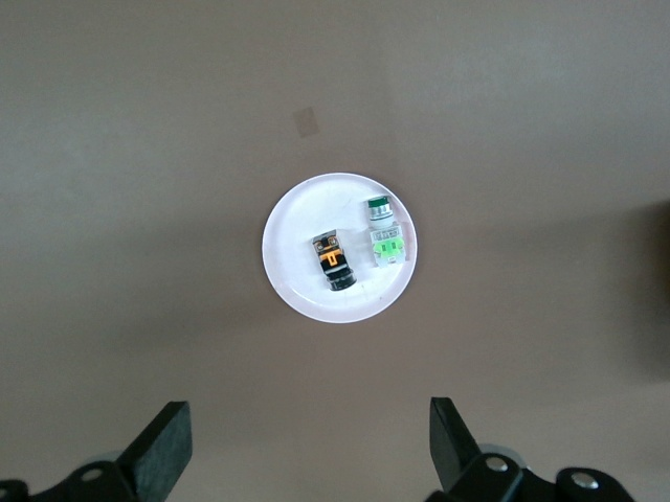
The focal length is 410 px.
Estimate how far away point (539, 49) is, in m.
0.449
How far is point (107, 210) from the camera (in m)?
0.482
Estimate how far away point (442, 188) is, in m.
0.485
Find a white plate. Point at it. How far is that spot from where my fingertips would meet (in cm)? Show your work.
Where the fingertips would meet: at (312, 408), depth ≈ 16.4 cm
White plate: at (327, 203), depth ≈ 48.5 cm
Ahead = object depth − fingertip depth = 48.5 − 16.4 = 32.1 cm
Right of the fingertips ≈ -0.3 cm
Down from the fingertips ≈ -12.4 cm
Total distance = √(ahead² + right² + down²) = √(32.1² + (-0.3)² + (-12.4)²) = 34.4 cm
